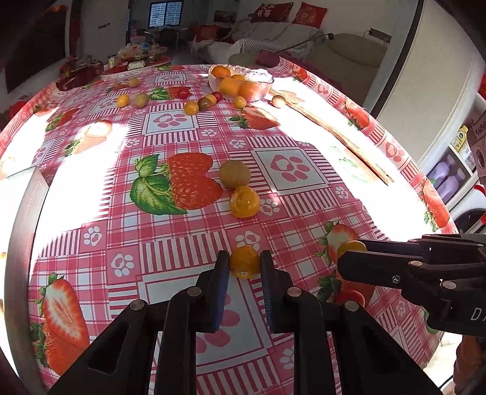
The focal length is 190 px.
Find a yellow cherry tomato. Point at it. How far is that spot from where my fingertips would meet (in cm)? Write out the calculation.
Where the fingertips would meet: at (244, 256), depth ~ 13.1 cm
Yellow cherry tomato: at (244, 262), depth ~ 11.3 cm
Forward = object depth - fingertip depth = 11.3 - 13.1 = -1.8 cm
Right of the fingertips ~ 0.0 cm
Down from the fingertips ~ -0.1 cm
Straight-line distance = sqrt(forward**2 + right**2 + down**2) = sqrt((-1.8)**2 + 0.0**2 + (-0.1)**2) = 1.8 cm
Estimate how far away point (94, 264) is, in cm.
10.2
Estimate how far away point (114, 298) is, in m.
0.094
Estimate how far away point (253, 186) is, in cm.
17.5
